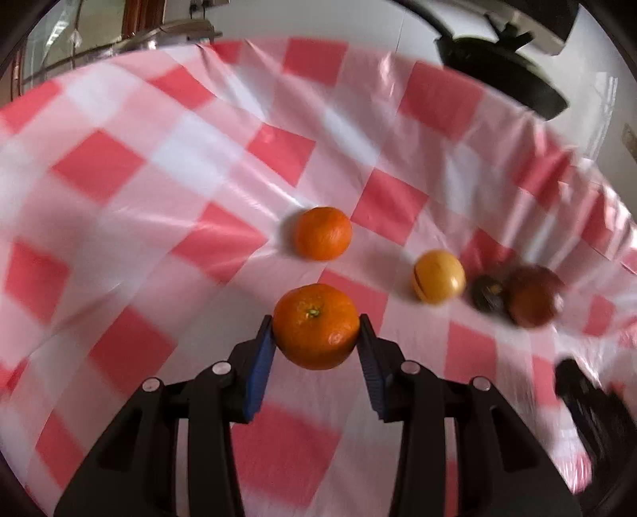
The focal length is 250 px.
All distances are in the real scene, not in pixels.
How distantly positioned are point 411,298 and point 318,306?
110mm

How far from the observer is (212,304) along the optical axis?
152 millimetres

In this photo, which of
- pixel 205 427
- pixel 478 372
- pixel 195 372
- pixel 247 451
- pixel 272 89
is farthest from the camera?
pixel 272 89

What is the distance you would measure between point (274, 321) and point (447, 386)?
0.08 m

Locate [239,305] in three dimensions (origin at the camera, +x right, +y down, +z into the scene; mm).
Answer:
(-51, 29, 156)

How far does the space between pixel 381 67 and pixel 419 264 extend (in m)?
0.17

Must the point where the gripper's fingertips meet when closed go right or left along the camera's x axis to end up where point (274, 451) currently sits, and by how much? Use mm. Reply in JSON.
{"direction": "left", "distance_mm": 22}

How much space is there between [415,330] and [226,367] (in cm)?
13.5

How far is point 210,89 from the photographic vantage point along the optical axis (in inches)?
6.27

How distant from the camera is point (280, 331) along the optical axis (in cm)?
10.3

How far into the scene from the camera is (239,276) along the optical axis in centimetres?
17.2

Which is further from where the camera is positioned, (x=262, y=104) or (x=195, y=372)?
(x=262, y=104)

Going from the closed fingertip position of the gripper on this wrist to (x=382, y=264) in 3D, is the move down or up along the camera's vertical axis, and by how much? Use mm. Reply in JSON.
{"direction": "up", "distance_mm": 32}

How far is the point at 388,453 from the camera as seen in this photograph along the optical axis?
10.1cm

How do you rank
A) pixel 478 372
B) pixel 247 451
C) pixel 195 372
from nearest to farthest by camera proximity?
pixel 247 451
pixel 195 372
pixel 478 372

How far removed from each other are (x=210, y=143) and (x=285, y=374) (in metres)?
0.16

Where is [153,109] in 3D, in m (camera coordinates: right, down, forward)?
(-0.117, -0.108, 0.120)

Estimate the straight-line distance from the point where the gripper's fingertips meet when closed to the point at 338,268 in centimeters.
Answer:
7.2

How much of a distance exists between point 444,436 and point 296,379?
0.314 ft

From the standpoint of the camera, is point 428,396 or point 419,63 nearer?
point 428,396

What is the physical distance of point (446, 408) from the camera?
0.06 metres

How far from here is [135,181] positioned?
0.365 ft

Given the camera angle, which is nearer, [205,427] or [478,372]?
[205,427]

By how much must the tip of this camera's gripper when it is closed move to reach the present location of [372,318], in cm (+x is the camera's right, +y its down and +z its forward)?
(3.9, 0.5, 3.5)

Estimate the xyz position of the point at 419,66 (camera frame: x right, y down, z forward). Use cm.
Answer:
(8.0, -15.4, 13.5)

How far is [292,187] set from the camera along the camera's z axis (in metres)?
0.19

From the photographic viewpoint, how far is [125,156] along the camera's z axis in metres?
0.11
